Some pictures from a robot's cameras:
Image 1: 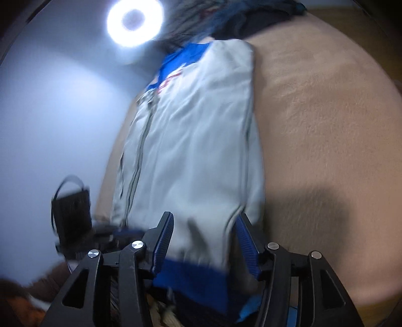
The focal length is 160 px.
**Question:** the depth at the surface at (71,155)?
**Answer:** 530 mm

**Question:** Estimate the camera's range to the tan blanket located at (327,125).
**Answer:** 111 mm

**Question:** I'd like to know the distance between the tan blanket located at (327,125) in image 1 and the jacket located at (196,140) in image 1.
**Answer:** 171 mm

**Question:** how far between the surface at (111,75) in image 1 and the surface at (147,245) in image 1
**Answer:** 1009 mm

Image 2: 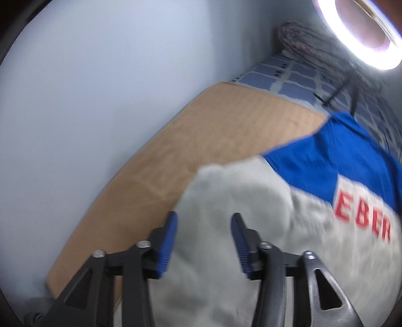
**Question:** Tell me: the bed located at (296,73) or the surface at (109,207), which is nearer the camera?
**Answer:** The surface at (109,207)

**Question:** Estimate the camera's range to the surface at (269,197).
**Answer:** 168 mm

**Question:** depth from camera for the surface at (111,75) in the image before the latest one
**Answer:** 683 mm

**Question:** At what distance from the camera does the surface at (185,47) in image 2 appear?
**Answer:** 228 mm

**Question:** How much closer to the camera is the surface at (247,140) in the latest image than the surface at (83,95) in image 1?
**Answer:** 318 mm

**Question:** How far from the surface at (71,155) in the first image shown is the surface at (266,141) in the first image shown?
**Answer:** 782 mm

